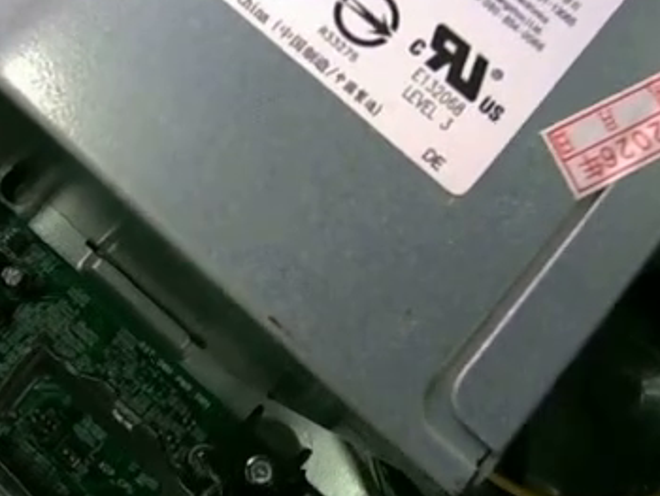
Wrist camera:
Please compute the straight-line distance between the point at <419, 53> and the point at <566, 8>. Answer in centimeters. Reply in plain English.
1.5 cm or so.

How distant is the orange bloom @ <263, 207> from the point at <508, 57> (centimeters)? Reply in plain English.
I can't spot any orange bloom.

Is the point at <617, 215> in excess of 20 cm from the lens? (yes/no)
No.

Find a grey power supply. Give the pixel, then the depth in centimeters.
<278, 46>, 6.5 cm

